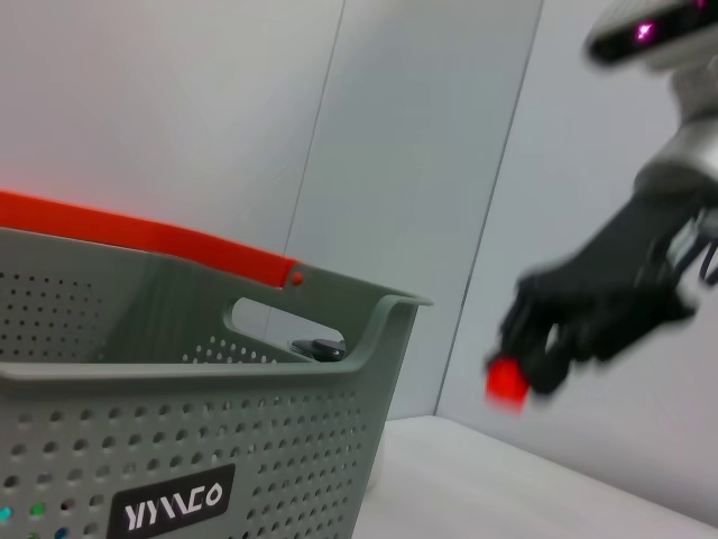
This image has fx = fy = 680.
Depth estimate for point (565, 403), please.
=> 35.0 in
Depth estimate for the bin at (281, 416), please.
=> 11.9 in
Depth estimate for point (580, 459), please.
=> 34.5 in
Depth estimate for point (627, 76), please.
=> 34.4 in
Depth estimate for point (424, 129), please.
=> 31.1 in
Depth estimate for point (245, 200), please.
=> 23.7 in
